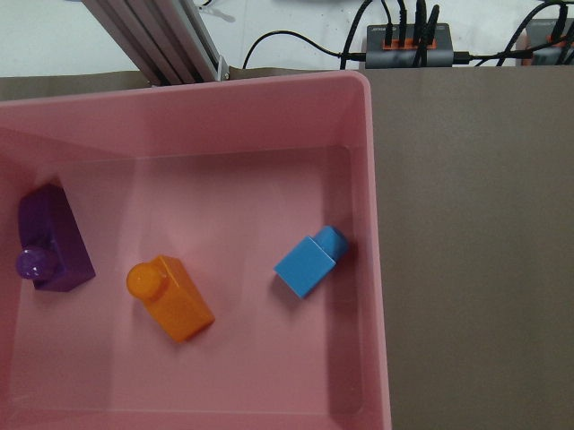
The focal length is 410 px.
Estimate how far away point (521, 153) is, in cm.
34.5
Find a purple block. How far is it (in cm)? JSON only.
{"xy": [52, 259], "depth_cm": 33.1}
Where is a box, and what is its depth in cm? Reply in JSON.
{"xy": [210, 175], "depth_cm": 37.7}
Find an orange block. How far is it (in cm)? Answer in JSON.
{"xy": [160, 282], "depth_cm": 30.9}
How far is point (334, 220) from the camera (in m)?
0.352
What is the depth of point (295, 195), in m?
0.362
